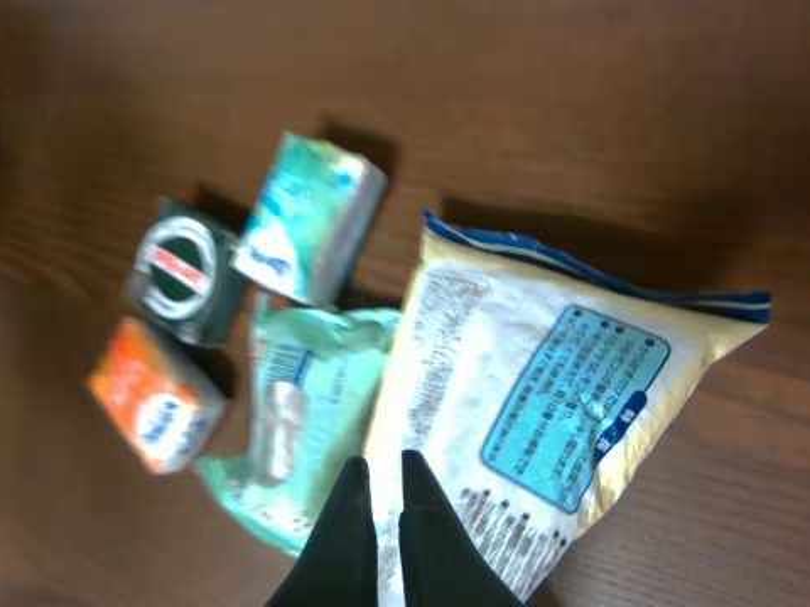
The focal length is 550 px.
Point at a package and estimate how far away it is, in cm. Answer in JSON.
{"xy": [304, 230], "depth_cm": 25.0}
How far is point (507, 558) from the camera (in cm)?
14.9
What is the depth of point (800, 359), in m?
0.19
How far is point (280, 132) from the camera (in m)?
0.31
